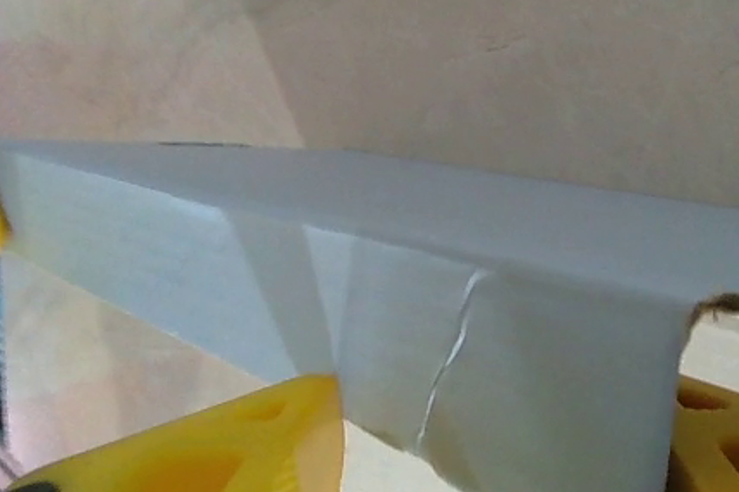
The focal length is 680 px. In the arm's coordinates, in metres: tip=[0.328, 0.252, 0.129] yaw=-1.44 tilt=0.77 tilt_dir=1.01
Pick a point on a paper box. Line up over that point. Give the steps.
Paper box: pixel (498, 318)
Spot straight below the gripper: (479, 408)
Offset right in the image ~ 0.011 m
Offset up in the image ~ 0.017 m
Image right, in the arm's axes = (cos(yaw), sin(yaw)) = (cos(-1.44), sin(-1.44)) = (0.130, -0.991)
Image up, in the arm's axes = (-sin(yaw), cos(yaw)) = (0.991, 0.130)
Move = offset right * image right + offset up * image up = 0.011 * (0.130, -0.991) + 0.017 * (0.991, 0.130) = (0.018, -0.009) m
Goal = tip + move = (0.328, 0.252) + (0.018, -0.009) = (0.346, 0.243) m
Length of the move = sqrt(0.018**2 + (-0.009)**2) = 0.02012 m
Lined up already (within 0.02 m)? 0.02012 >= 0.02, so no
